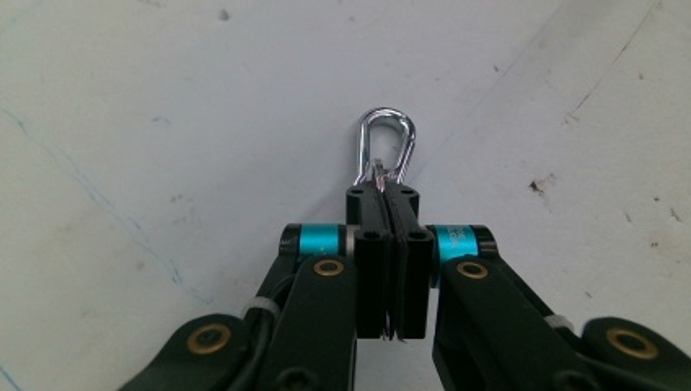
how far is it the silver carabiner at 387,150 to the spot at pixel 87,118
(in centimetres) 12.1
In this image, which is closer: the spot at pixel 636,126 or the spot at pixel 74,194? spot at pixel 74,194
does the silver carabiner at 387,150 sit further than 20 cm away from the lens
(Y/N) N.
Figure out whether the spot at pixel 136,365 or the spot at pixel 204,113 is nearer the camera. spot at pixel 136,365
